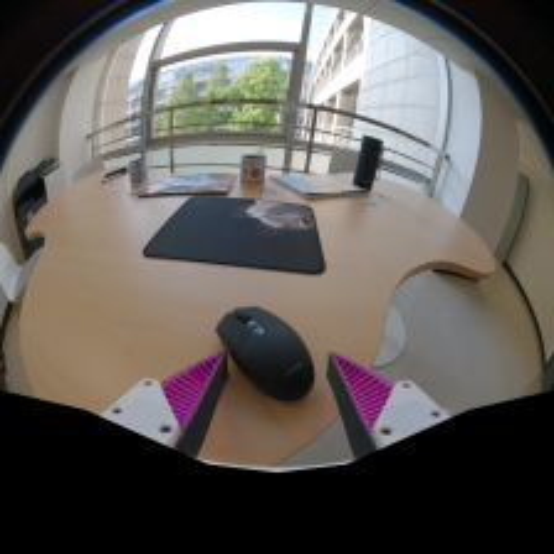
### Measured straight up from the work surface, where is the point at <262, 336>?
It's 4.0 cm up.

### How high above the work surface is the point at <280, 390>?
Its height is 2.2 cm.

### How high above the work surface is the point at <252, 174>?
Its height is 3.9 cm.

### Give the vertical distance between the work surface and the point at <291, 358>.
It's 3.8 cm up.

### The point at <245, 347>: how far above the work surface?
It's 3.3 cm up.

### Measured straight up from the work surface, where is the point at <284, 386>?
Its height is 2.6 cm.

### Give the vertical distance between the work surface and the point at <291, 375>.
Its height is 3.3 cm.

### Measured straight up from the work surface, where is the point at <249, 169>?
It's 5.1 cm up.

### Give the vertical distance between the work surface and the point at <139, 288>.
Its height is 0.0 cm.

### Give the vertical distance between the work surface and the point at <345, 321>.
Its height is 0.0 cm.

